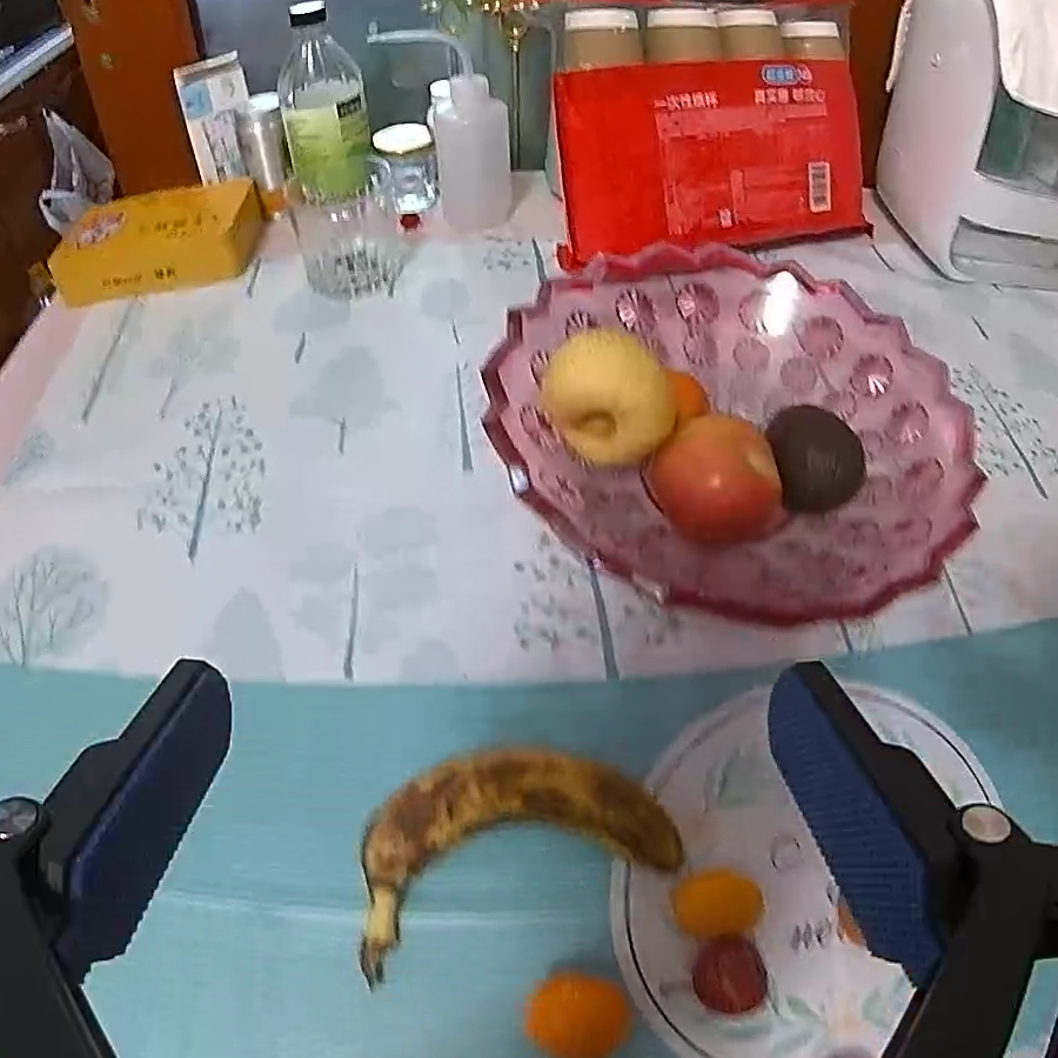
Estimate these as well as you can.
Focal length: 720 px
What is the distance between the camera and the tabletop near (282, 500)? Use inches. No need to be exact. Digits only.
Answer:
16
Range to the red apple near (712, 475)? Use inches. No need to be exact. Digits only.
Answer:
13
Quick check: width of the yellow apple near (603, 396)? Use inches. No need to be exact. Digits only.
Answer:
3
Seen from the camera, which is farther off, the dark avocado or the spotted banana?
Answer:
dark avocado
